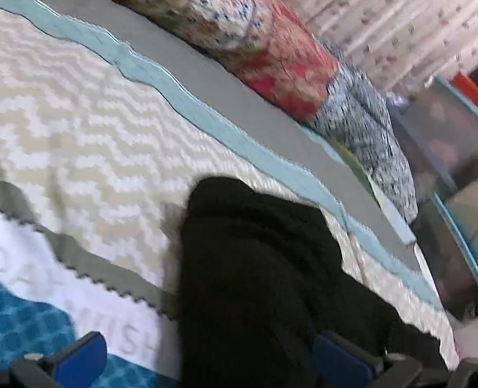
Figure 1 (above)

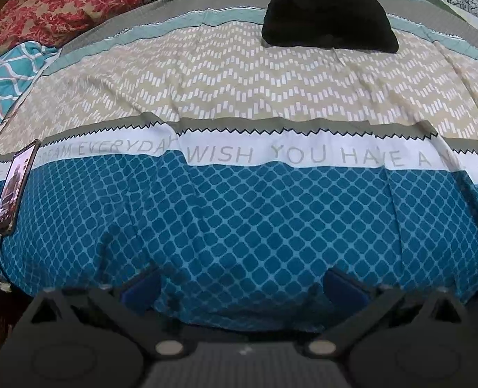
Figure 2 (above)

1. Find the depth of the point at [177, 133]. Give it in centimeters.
25.4
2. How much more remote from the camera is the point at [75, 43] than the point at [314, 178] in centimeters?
30.0
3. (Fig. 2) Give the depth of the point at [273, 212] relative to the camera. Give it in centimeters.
19.1
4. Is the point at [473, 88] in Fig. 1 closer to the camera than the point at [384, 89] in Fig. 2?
No
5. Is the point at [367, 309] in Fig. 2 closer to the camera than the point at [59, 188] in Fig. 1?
Yes
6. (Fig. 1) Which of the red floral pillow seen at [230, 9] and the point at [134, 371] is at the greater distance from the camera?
red floral pillow seen at [230, 9]
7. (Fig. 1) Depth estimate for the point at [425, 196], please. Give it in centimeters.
111.5
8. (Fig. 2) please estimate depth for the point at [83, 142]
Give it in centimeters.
26.6
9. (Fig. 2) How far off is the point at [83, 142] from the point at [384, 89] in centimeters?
36.0
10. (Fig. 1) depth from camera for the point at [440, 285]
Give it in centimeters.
92.0
